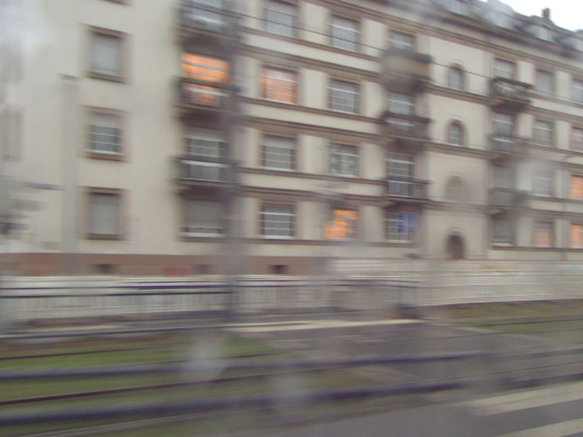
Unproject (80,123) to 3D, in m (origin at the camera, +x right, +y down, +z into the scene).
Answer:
(-8.41, -3.65, 23.58)

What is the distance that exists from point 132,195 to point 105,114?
3.37 metres

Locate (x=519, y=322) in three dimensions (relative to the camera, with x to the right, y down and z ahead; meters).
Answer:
(5.49, 2.40, 12.91)

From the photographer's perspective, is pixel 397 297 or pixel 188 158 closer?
pixel 397 297

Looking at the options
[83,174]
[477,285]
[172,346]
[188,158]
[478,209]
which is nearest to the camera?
[172,346]

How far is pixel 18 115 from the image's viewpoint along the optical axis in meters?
23.0

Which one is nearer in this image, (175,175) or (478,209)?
(175,175)

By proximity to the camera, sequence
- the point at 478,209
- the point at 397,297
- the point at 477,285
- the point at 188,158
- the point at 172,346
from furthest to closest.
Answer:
the point at 478,209
the point at 188,158
the point at 477,285
the point at 397,297
the point at 172,346

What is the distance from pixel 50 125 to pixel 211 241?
7.81m

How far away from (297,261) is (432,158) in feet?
33.2

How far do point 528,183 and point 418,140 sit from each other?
31.0ft

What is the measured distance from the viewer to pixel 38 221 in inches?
894

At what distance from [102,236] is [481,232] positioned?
21230 millimetres

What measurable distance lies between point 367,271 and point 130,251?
35.0 ft

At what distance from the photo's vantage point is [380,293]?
16039mm

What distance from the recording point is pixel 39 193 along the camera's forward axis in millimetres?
22847

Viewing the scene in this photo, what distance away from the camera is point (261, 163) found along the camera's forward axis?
27.1 m

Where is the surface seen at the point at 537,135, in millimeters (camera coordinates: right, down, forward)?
(16077, -5242, 35536)

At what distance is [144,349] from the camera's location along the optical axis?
9.10 m

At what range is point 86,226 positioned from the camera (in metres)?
23.6

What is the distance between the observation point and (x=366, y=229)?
96.1 feet

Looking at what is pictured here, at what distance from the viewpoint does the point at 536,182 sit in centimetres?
3556

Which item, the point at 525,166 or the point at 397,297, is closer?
the point at 397,297
